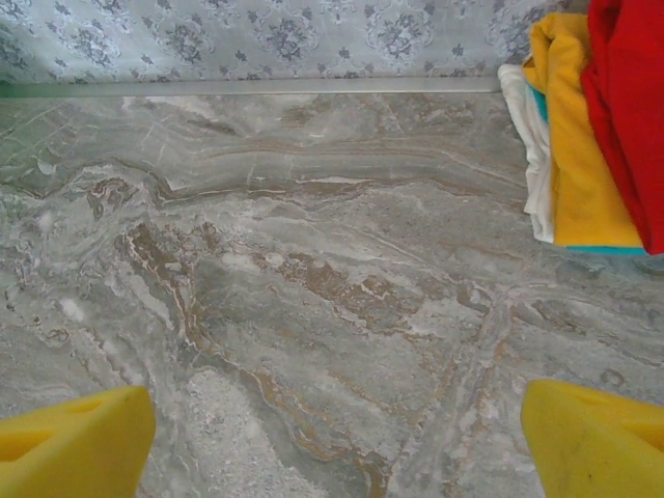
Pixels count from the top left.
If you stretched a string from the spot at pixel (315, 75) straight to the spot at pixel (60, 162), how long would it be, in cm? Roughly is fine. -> 30
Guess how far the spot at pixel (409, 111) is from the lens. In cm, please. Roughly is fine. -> 40
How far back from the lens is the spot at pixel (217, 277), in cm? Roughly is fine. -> 35
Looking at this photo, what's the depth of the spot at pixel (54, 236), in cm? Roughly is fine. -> 39
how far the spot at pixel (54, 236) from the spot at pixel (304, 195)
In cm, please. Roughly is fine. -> 25
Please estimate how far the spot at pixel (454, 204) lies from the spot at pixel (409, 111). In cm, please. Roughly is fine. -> 11
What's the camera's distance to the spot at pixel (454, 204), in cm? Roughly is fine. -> 35
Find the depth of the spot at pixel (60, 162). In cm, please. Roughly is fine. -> 44
